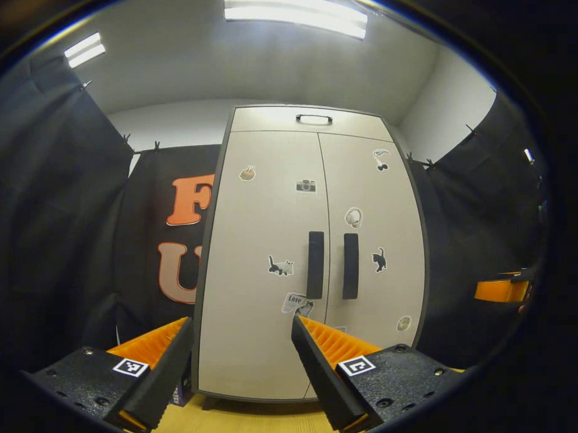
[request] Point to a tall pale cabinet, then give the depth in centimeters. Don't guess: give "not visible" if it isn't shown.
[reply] x=252, y=231, 41.7 cm
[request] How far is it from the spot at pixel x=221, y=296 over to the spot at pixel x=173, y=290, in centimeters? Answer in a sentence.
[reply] The real-world distance between the spot at pixel x=221, y=296 and the spot at pixel x=173, y=290 is approximately 61.5 cm.
